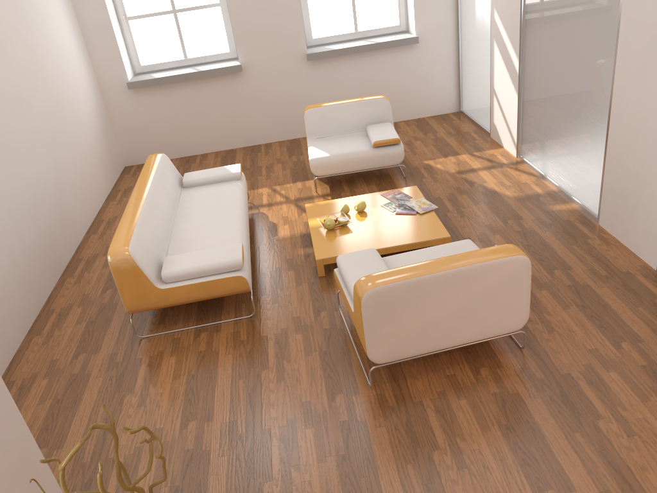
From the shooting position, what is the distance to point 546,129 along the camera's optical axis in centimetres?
495

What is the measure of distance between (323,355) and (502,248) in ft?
4.00

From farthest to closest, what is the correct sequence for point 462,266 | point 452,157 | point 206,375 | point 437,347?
point 452,157
point 206,375
point 437,347
point 462,266

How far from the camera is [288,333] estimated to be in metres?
3.63

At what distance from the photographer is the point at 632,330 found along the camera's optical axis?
10.6 feet

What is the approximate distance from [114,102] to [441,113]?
158 inches

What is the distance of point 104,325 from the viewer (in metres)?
3.99

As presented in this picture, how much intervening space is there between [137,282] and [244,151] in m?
3.69

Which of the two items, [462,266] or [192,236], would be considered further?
[192,236]

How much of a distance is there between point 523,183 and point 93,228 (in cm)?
408

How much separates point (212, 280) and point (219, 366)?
56cm

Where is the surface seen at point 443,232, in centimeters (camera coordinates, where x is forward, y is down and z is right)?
(421, -11, 85)

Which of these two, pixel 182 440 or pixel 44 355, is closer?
pixel 182 440

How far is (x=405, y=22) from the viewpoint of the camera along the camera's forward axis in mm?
7016

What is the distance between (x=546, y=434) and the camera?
2.68 meters

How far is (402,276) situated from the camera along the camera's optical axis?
2810 mm

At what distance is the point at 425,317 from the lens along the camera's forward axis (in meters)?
2.92

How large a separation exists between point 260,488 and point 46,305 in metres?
2.60

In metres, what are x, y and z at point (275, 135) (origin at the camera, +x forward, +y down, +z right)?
(7.13, -1.39, -0.66)

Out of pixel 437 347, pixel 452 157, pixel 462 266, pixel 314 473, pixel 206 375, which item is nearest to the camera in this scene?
pixel 314 473

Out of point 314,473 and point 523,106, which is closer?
point 314,473

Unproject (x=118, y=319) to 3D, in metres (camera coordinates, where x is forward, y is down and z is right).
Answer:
(4.04, 0.52, -1.49)

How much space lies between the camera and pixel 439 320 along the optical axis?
2.94 metres
